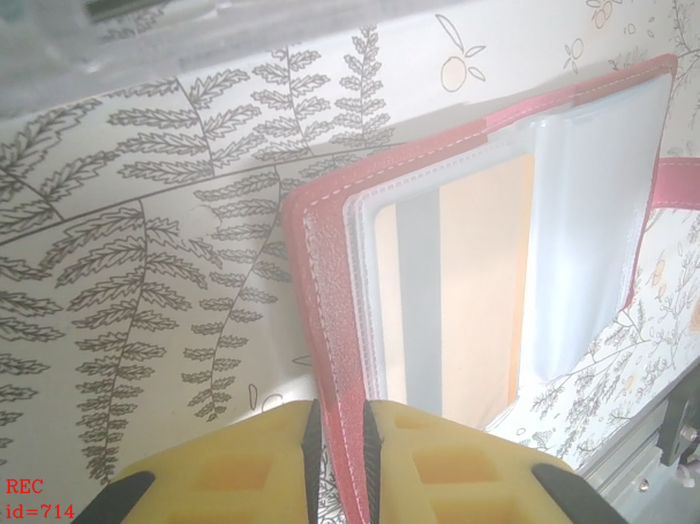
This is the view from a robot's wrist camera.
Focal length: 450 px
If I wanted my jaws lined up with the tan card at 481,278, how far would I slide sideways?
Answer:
right: 1.4 in
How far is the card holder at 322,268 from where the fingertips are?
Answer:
approximately 1.3 in
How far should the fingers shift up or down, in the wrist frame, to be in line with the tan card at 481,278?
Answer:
up: 0.6 in
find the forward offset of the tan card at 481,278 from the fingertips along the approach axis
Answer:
approximately 1.3 in
